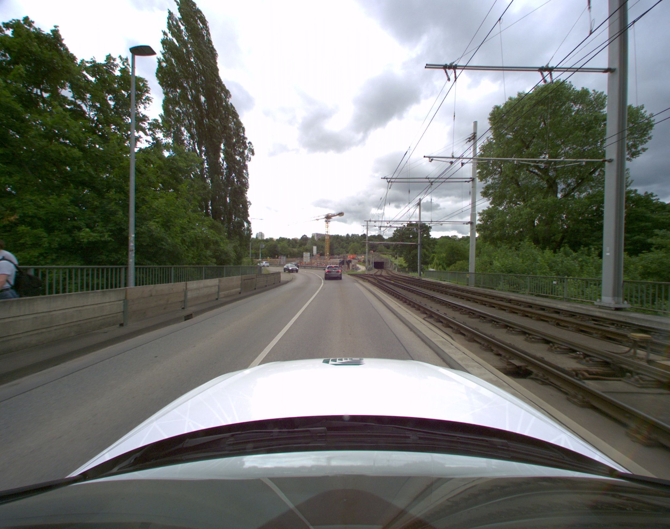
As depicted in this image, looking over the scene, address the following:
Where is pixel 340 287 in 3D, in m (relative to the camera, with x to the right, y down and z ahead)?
(0.06, 1.66, 17.34)

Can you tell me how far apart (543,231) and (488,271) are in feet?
56.9

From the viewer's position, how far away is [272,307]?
9145 millimetres

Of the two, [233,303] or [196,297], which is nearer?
[196,297]

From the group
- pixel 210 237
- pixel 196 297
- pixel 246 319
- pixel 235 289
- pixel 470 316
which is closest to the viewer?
pixel 246 319

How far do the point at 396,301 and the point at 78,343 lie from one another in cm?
950

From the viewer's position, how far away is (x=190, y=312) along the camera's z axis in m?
7.36

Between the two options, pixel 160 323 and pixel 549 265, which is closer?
pixel 160 323

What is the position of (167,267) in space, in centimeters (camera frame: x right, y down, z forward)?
(-770, 22, 1122)

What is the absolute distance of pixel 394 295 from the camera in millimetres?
12495

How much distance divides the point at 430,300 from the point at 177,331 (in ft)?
31.5

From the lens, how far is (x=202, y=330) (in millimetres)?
5943

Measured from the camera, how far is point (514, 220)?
31.0 metres

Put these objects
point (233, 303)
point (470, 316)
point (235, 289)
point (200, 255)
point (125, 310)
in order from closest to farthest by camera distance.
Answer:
point (125, 310) < point (470, 316) < point (233, 303) < point (235, 289) < point (200, 255)

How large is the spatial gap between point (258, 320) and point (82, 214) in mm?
7392

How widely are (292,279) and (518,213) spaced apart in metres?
28.8

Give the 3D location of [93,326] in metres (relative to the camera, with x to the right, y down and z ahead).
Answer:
(-4.71, 1.19, 4.79)

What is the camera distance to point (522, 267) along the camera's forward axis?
1850 cm

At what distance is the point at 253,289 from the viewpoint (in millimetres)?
14068

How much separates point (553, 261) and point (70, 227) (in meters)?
28.4

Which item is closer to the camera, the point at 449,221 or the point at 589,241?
the point at 449,221

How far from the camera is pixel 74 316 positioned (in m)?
4.44

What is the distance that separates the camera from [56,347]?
13.4 ft
